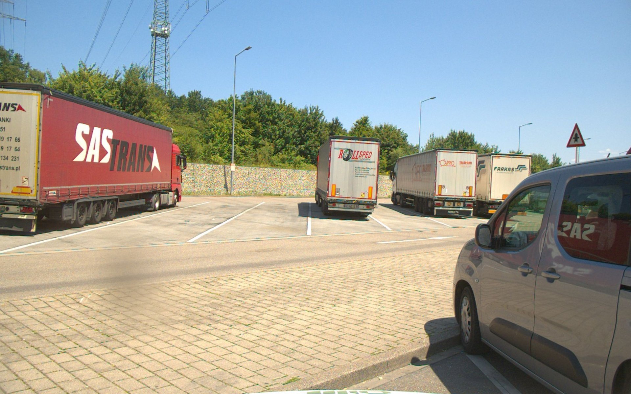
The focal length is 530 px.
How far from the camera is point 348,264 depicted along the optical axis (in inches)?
397

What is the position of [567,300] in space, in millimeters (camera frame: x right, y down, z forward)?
(1583, 651, 3399)

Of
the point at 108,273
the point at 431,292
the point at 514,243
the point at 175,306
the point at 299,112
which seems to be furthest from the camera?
the point at 299,112

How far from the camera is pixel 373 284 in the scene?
8088 mm

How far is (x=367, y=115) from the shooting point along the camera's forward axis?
69.9 metres

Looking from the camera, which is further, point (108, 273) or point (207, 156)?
point (207, 156)

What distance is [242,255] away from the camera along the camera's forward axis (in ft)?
40.6

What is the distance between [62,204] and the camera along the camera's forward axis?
661 inches

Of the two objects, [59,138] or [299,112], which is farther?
[299,112]

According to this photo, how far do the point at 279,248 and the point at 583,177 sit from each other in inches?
433

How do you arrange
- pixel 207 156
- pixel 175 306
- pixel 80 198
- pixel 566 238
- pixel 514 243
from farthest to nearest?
1. pixel 207 156
2. pixel 80 198
3. pixel 175 306
4. pixel 514 243
5. pixel 566 238

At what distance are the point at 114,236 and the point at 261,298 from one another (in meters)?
10.5

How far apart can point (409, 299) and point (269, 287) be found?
203cm

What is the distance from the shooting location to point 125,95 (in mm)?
44179

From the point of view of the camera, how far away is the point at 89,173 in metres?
17.9

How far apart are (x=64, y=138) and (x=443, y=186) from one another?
22.1 metres

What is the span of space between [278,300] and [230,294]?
67 centimetres

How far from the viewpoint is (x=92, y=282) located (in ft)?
26.9

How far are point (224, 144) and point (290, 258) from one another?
4030 cm

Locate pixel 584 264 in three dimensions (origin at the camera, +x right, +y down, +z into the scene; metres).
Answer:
(1.65, 0.42, 3.32)

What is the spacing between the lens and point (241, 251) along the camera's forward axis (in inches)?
514

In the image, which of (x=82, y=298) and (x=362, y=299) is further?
(x=362, y=299)

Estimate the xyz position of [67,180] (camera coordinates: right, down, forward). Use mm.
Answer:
(-7732, -394, 16182)
